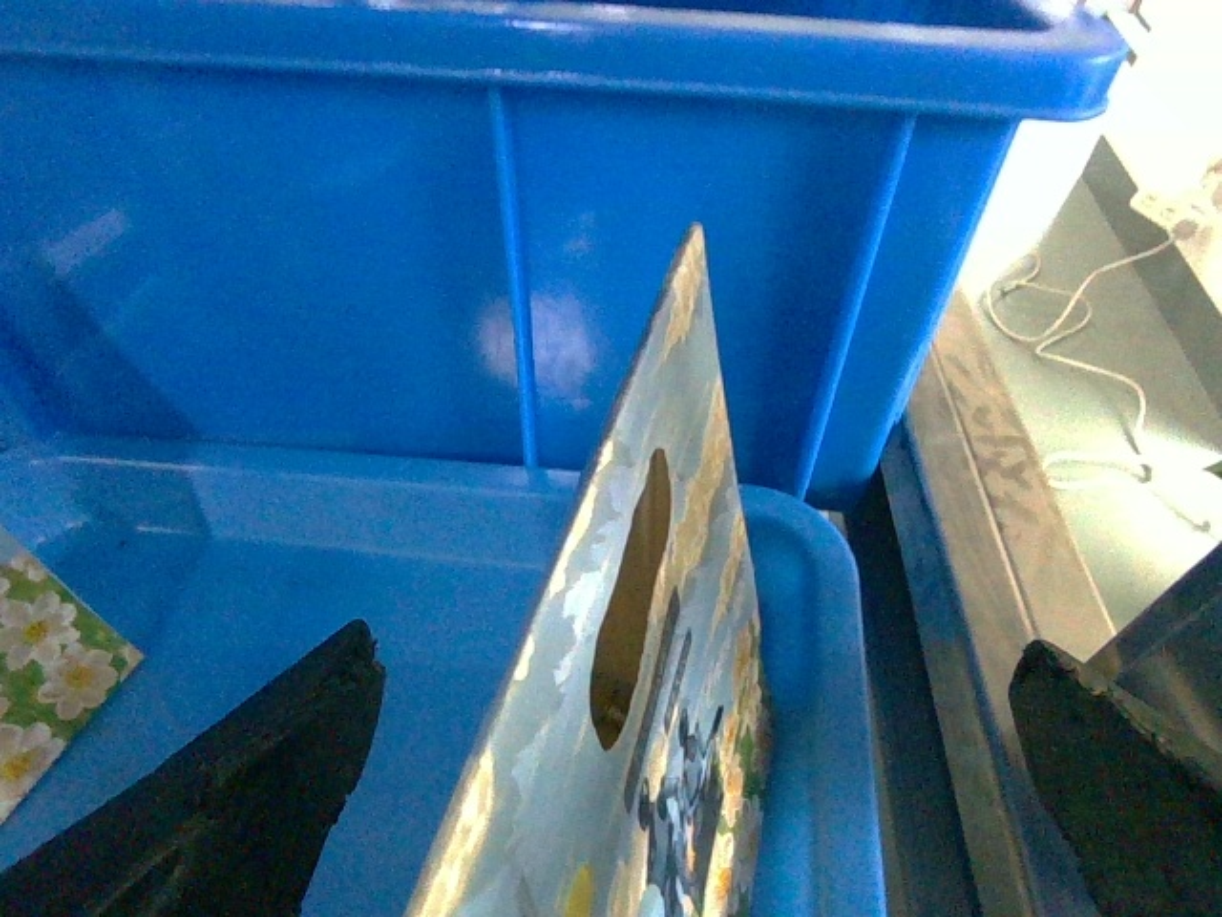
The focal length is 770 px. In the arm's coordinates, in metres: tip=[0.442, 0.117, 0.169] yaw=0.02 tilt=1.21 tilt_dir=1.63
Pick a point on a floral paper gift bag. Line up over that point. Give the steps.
Floral paper gift bag: at (613, 784)
Going straight down, the gripper lands at: (698, 771)
Offset right in the image ≈ -0.010 m
Offset up in the image ≈ -0.016 m
Image right, in the arm's axes = (cos(yaw), sin(yaw)) = (cos(0.02), sin(0.02)) = (1.000, 0.020)
Image up, in the arm's axes = (-sin(yaw), cos(yaw)) = (-0.020, 1.000)
Move = offset right × image right + offset up × image up = -0.010 × (1.000, 0.020) + (-0.016) × (-0.020, 1.000) = (-0.010, -0.016) m
Target = tip + move = (0.442, 0.117) + (-0.010, -0.016) = (0.432, 0.101) m
Length of the move = √((-0.010)² + (-0.016)²) = 0.019 m
Lined up already (within 0.02 m)? 0.019 < 0.02, so yes
